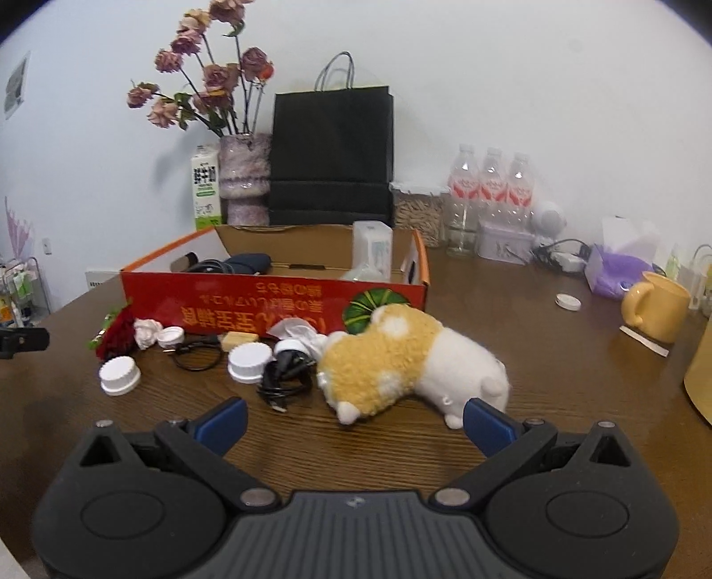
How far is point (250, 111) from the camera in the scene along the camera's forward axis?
25.52 inches

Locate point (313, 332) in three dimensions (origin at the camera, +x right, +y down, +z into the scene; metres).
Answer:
(-0.037, 0.010, 0.277)

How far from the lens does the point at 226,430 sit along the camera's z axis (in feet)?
0.355

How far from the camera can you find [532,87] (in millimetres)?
536

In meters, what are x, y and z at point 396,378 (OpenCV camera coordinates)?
(0.027, 0.040, 0.229)

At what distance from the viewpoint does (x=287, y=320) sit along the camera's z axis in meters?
0.298

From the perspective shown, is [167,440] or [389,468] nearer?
[167,440]

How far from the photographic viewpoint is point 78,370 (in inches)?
10.16

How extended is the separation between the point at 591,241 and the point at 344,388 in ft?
2.563

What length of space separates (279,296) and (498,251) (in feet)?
1.593

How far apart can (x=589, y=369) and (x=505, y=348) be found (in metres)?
0.100

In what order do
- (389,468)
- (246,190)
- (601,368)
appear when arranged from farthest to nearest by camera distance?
(246,190) > (601,368) > (389,468)

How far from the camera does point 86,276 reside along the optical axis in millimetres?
1076

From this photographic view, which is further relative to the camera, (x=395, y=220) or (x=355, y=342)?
(x=395, y=220)

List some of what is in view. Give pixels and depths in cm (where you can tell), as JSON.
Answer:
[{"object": "jar", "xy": [418, 216], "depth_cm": 63.9}, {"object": "black cable", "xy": [285, 377]}, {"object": "tan block", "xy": [237, 340], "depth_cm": 30.1}, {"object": "yellow mug", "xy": [657, 307]}, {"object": "red cardboard box", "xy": [276, 307], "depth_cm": 29.6}]

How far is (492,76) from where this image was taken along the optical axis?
551 millimetres

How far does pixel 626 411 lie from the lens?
0.225m

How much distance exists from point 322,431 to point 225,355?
5.34 inches
